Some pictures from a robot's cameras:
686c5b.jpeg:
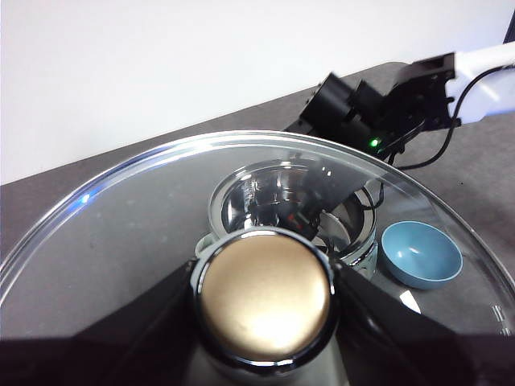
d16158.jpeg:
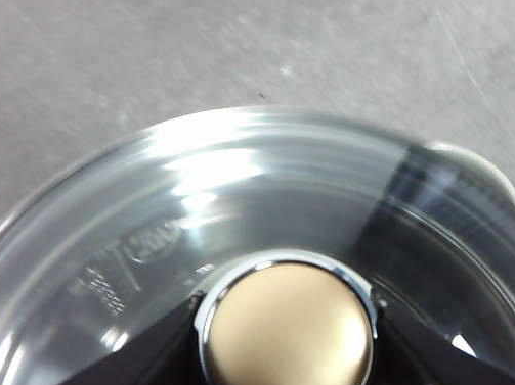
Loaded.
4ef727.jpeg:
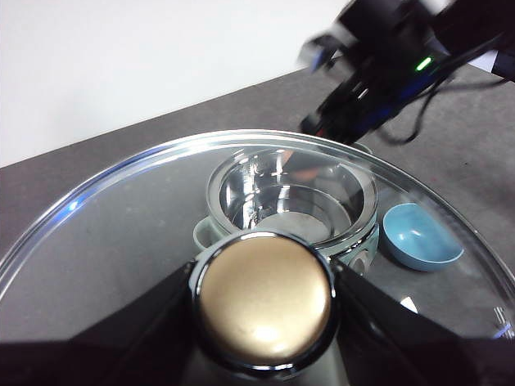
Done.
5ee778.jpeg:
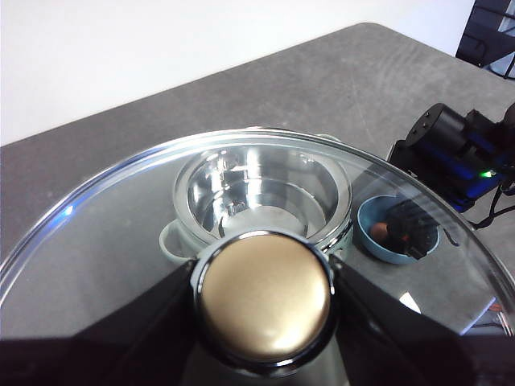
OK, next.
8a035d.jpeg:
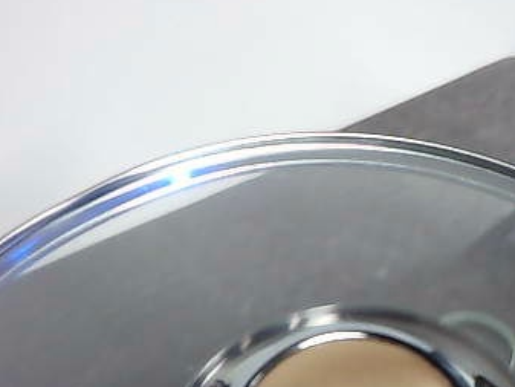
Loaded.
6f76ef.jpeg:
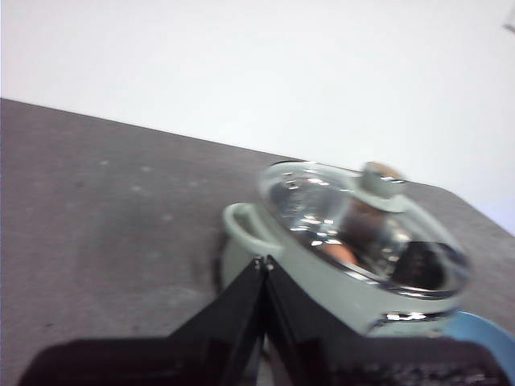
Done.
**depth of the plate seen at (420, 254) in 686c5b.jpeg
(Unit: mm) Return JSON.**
{"estimate_mm": 588}

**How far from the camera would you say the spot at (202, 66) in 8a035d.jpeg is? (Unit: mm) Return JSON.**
{"estimate_mm": 844}

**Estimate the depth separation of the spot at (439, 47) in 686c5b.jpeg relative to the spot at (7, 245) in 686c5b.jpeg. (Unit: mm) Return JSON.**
{"estimate_mm": 632}

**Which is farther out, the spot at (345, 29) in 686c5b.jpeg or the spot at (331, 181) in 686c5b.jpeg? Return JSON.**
{"estimate": "spot at (345, 29) in 686c5b.jpeg"}

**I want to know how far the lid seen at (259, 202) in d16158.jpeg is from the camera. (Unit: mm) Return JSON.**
{"estimate_mm": 197}

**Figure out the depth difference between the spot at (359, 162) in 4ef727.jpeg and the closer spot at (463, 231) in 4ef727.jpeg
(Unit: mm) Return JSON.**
{"estimate_mm": 37}

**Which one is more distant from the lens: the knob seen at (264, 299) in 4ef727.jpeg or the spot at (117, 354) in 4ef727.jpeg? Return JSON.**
{"estimate": "knob seen at (264, 299) in 4ef727.jpeg"}

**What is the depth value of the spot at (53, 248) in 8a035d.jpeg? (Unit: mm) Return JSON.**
{"estimate_mm": 185}

